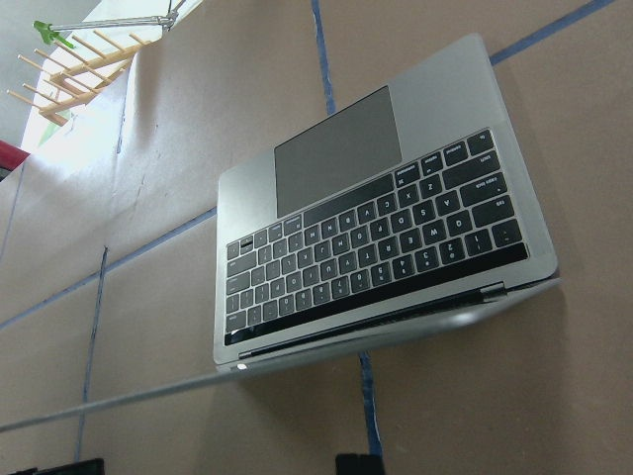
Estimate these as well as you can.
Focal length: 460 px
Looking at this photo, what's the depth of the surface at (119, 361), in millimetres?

538 mm

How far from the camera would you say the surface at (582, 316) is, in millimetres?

267 mm

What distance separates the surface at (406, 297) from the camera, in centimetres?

33.0 cm

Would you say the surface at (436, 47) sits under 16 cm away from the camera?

no

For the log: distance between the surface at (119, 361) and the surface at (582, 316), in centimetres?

48.4 cm

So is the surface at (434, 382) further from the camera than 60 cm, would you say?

no

